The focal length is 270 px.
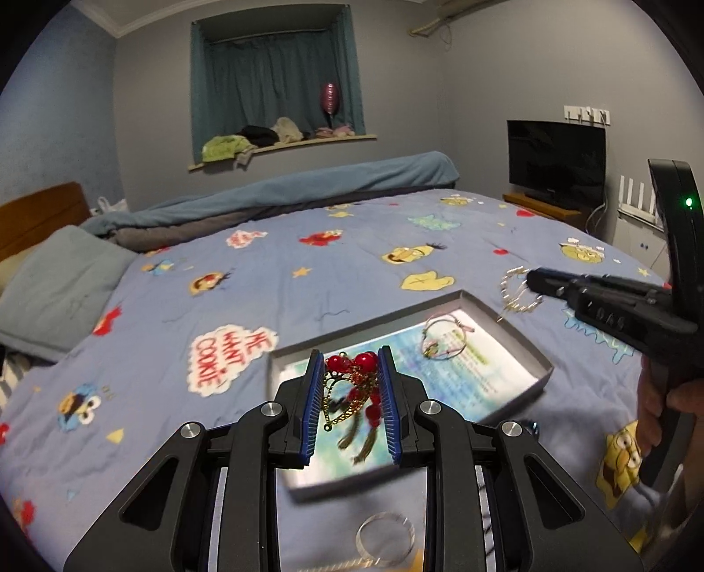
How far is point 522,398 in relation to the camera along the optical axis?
8.70 inches

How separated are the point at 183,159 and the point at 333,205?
156.7cm

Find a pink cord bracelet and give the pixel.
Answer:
[444,339]

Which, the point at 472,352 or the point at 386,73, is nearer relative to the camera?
the point at 472,352

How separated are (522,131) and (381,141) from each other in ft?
4.254

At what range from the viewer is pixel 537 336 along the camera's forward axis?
31.4 cm

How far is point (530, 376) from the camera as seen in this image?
10.30 inches

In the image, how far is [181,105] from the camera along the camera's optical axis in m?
1.469

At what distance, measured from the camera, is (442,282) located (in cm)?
47.8

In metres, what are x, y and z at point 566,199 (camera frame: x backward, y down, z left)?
(-1.100, -0.513, -1.205)

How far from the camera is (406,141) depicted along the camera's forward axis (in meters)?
2.223

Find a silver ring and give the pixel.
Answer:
(384, 537)

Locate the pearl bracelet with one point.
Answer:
(516, 295)

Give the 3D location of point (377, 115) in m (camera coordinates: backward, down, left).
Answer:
(-2.043, -1.558, -0.228)

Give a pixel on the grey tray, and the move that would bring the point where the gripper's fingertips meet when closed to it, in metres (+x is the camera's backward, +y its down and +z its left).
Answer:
(523, 341), offset (-0.148, 0.027, -0.208)

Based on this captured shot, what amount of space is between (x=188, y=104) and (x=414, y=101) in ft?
6.542

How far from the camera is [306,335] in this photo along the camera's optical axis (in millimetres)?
401

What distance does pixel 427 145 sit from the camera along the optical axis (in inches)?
90.17

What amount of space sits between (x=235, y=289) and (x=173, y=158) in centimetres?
194.6

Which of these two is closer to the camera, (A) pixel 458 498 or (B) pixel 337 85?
(A) pixel 458 498

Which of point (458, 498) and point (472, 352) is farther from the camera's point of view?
point (472, 352)
